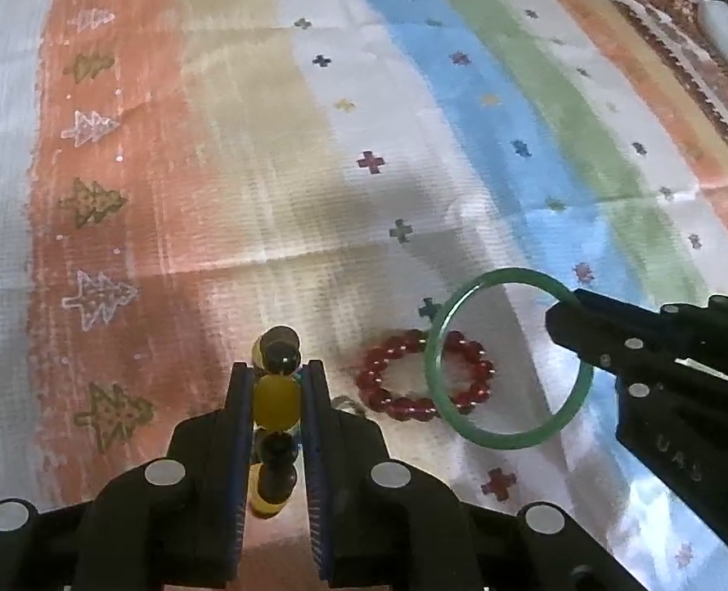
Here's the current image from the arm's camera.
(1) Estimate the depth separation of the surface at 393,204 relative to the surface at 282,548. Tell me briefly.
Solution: Roughly 114 millimetres.
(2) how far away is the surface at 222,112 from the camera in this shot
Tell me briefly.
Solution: 334 millimetres, roughly.
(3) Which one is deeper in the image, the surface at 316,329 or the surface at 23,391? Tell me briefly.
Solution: The more distant is the surface at 316,329.
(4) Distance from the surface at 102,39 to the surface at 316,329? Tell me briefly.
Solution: The distance is about 301 millimetres.
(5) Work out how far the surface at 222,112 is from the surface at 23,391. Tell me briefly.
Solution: Approximately 234 millimetres.
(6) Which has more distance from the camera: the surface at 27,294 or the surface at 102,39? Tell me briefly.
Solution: The surface at 102,39, by depth.
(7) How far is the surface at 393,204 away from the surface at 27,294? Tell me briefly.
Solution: Somewhere around 238 millimetres.
